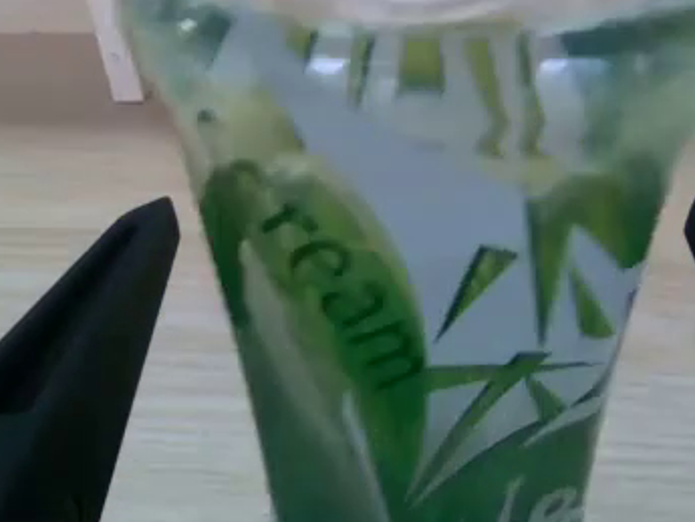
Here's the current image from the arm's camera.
Prompt: Camera-to-point <127, 252> range?
Response: 11.0 cm from the camera.

Prompt: Would you say point <673, 500> or point <35, 89> is farther from the camera?
Response: Point <35, 89> is further.

Prompt: So how much further back is point <613, 127> than point <194, 428>, then?
Response: I'd say 11.0 cm.

Prompt: More than 30 cm between the camera and point <637, 325>?
Response: No

